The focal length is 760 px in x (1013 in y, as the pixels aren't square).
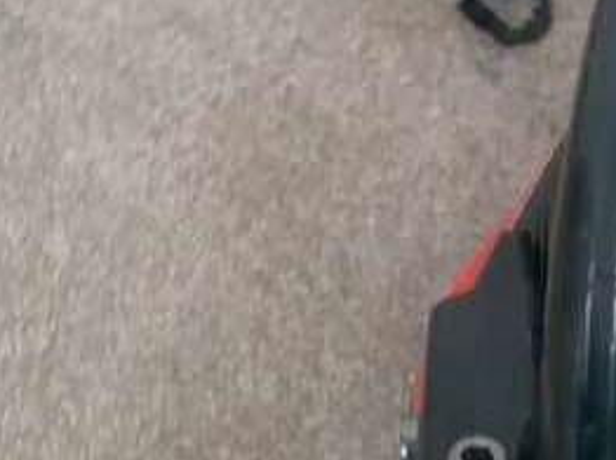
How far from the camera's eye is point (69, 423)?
1.132ft

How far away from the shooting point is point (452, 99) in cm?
38.9

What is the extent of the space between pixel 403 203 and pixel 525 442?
0.286 m

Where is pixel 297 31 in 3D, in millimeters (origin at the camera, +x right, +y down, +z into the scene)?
(-3, -72, 385)

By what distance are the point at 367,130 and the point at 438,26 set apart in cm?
5.8

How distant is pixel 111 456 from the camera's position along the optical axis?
34.4cm

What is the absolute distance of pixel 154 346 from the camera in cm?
35.4

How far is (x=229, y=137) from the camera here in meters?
0.373

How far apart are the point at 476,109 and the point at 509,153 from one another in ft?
0.080

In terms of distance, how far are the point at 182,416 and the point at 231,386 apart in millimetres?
23

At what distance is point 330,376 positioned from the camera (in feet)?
1.183

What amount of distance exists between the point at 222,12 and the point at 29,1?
81 mm

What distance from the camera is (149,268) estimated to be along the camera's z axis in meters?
0.359

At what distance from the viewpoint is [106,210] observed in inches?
14.23

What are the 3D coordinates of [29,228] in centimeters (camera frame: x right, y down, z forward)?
(-11.4, 0.0, 35.6)

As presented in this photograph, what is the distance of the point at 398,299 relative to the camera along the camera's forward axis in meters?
0.370

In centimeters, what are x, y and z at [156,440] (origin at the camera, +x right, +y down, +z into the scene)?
(-6.3, 6.8, 34.7)

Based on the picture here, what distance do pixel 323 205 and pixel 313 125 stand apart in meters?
0.030
